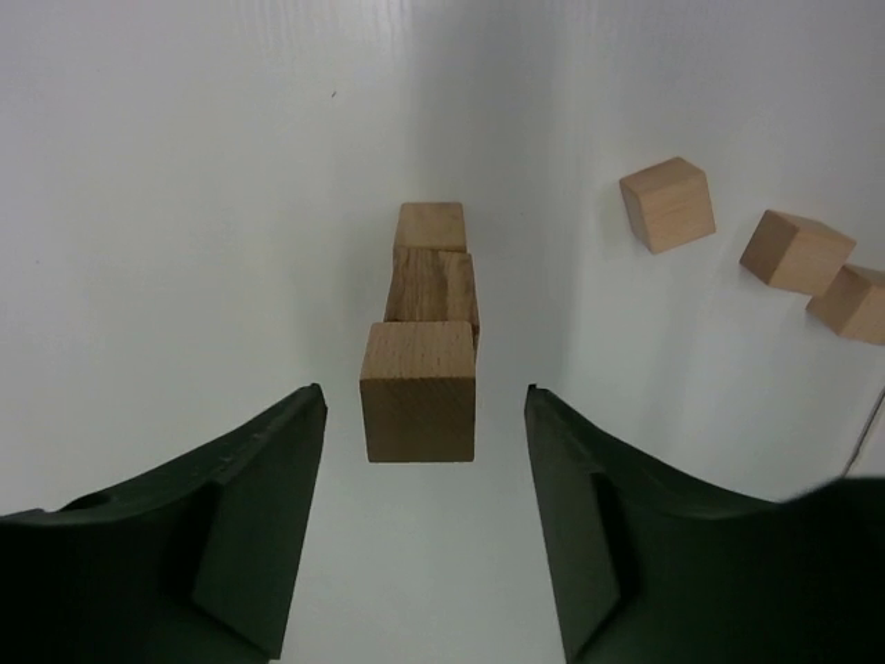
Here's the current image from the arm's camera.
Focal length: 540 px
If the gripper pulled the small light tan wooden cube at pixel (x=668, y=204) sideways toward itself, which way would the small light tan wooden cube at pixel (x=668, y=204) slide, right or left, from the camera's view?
left
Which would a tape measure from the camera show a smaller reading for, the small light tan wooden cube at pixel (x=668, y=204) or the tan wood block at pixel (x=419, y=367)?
the tan wood block
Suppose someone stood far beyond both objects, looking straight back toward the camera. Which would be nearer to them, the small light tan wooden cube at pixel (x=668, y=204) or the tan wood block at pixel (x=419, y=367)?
the small light tan wooden cube
